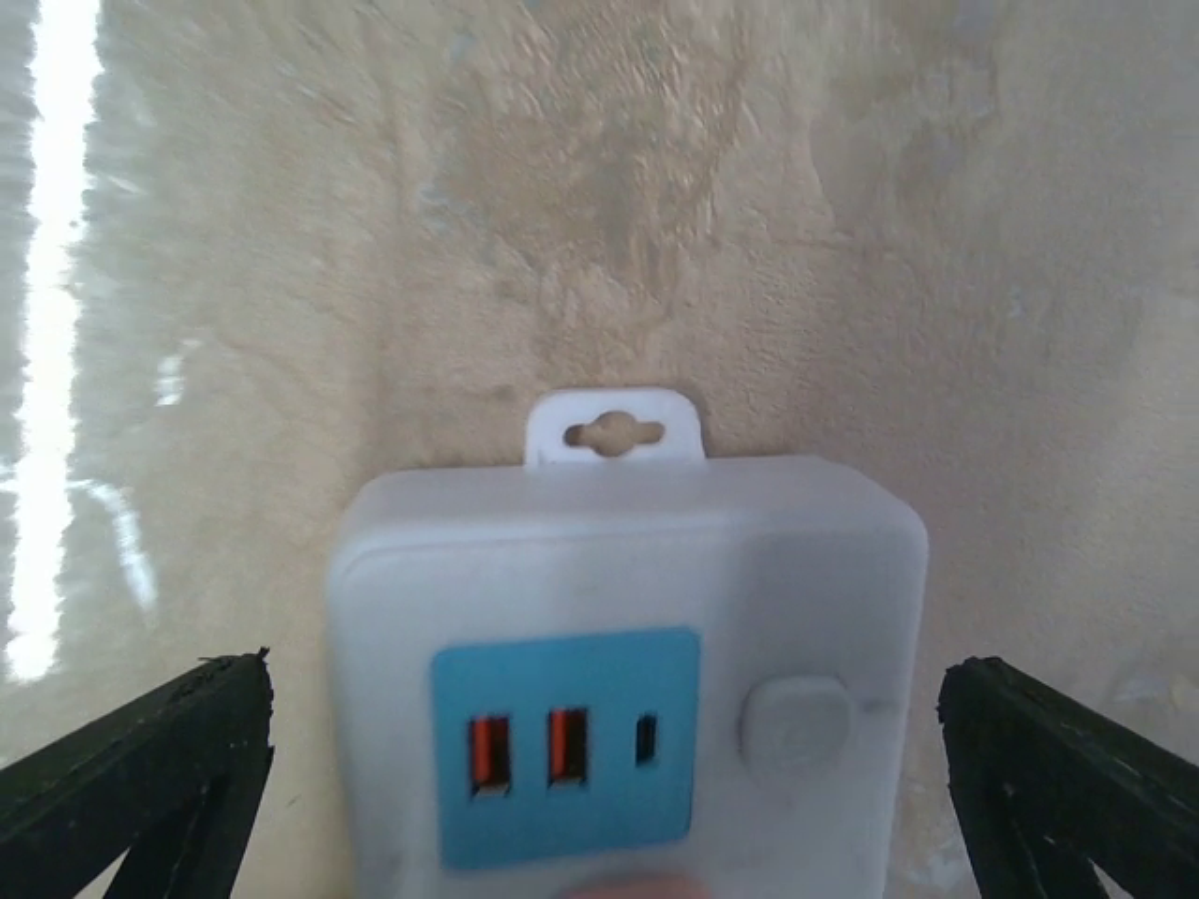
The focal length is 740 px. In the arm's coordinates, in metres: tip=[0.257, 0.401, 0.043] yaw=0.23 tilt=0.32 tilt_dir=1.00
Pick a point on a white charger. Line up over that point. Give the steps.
White charger: at (626, 665)
Where the gripper would land: (604, 700)
Error right in the image ≈ 0.001 m
Error up in the image ≈ 0.006 m
Image right, in the arm's axes = (cos(yaw), sin(yaw)) = (cos(0.23), sin(0.23)) = (0.974, 0.228)
Image up, in the arm's axes = (-sin(yaw), cos(yaw)) = (-0.228, 0.974)
Move = error right * image right + error up * image up = 0.001 * (0.974, 0.228) + 0.006 * (-0.228, 0.974) = (0.000, 0.006) m
Goal = tip + move = (0.257, 0.401) + (0.000, 0.006) = (0.257, 0.407) m
Distance to move = sqrt(0.000^2 + 0.006^2) = 0.006 m
Lined up before moving (within 0.02 m)? 0.006 < 0.02, so yes
